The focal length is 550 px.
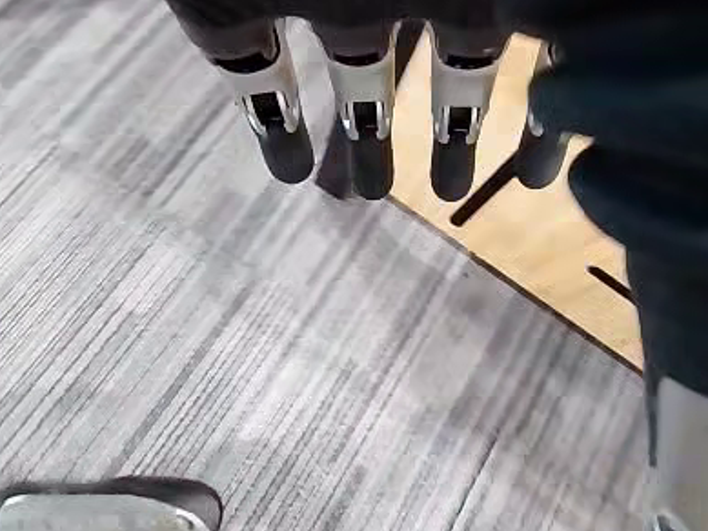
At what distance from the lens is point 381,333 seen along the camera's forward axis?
612mm

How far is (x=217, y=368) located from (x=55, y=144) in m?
0.276

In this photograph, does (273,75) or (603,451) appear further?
(603,451)

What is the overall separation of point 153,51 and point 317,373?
1.283 feet

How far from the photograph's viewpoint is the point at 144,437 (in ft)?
1.769

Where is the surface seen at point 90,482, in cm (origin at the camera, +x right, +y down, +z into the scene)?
(-23.9, 20.0, 51.9)

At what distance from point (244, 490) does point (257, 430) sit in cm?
5.9

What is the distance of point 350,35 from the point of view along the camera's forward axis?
13.7 cm

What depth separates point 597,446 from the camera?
0.618m

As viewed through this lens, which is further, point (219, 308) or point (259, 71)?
point (219, 308)

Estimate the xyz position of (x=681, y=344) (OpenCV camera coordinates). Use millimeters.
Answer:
(41, 10, 64)

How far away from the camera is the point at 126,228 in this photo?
0.597 metres

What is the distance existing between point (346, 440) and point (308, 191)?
27.9 centimetres

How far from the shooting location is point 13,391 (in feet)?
1.753

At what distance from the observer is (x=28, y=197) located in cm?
59.3

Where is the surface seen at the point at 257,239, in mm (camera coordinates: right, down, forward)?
(-101, -27, 617)

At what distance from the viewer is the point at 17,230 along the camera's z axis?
0.582 meters

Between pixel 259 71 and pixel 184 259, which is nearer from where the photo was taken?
pixel 259 71

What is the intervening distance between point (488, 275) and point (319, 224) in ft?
0.689

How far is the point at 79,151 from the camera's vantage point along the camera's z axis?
2.011 ft

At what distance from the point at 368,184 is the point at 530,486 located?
51.0 centimetres
